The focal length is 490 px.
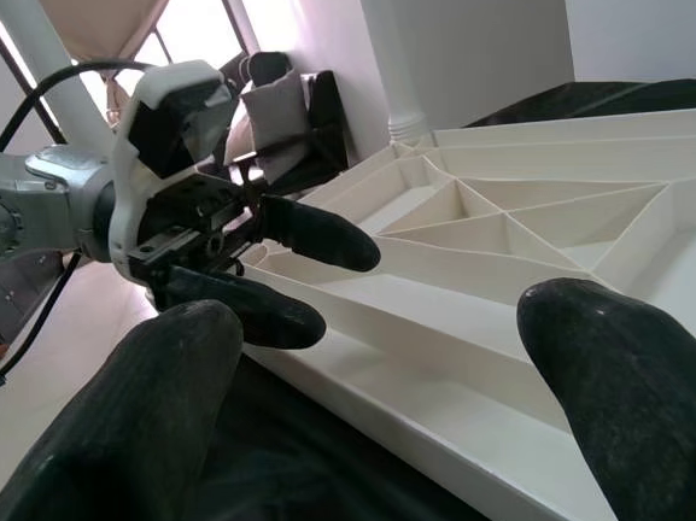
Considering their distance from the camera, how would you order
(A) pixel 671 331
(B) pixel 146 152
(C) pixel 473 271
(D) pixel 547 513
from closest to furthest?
(A) pixel 671 331 < (D) pixel 547 513 < (B) pixel 146 152 < (C) pixel 473 271

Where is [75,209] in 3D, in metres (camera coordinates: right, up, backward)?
(-0.148, 0.028, -0.263)

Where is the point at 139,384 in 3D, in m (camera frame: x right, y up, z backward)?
(-0.028, -0.017, -0.065)

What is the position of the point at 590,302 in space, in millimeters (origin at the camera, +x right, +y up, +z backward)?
(40, -7, -81)

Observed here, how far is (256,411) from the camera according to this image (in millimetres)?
284

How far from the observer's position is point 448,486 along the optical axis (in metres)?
0.19

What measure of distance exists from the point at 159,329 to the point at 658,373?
0.236ft

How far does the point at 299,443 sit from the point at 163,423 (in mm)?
201

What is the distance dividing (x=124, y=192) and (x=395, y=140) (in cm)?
33.6

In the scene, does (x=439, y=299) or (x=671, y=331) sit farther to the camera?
(x=439, y=299)

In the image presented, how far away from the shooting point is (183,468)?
7.1cm

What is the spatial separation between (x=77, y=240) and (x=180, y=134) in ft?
0.37

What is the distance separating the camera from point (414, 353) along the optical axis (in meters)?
0.25

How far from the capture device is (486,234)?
322 millimetres

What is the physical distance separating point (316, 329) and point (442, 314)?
4.92 inches

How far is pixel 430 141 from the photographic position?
1.635 ft

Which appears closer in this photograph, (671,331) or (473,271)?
(671,331)

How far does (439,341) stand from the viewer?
0.23 meters

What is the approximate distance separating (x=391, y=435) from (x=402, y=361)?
0.05 meters

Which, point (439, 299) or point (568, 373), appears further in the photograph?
point (439, 299)

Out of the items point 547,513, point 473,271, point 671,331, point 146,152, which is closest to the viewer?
point 671,331

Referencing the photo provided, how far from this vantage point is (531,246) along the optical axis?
298mm

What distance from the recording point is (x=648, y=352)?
6.6 cm
